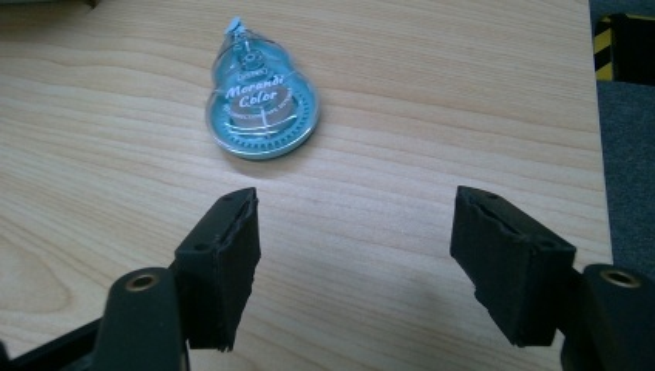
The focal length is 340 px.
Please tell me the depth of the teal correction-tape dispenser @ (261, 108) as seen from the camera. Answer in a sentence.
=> The depth of the teal correction-tape dispenser @ (261, 108) is 14.6 cm.
